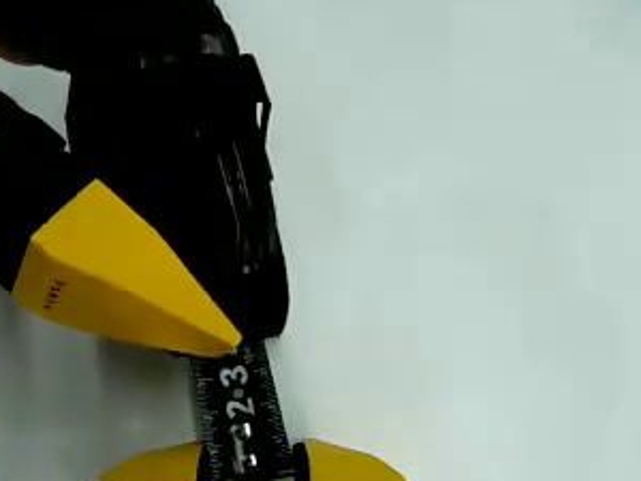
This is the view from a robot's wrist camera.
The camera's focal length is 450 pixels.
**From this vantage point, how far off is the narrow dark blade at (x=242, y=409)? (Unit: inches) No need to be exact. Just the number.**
4

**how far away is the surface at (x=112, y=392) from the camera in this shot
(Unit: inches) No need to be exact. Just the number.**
6

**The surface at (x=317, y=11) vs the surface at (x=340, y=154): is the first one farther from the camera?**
yes

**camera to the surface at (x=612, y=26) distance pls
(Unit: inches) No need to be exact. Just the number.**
10

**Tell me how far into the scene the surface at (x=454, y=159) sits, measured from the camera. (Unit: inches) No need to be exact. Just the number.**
7

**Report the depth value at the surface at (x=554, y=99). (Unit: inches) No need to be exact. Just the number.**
8

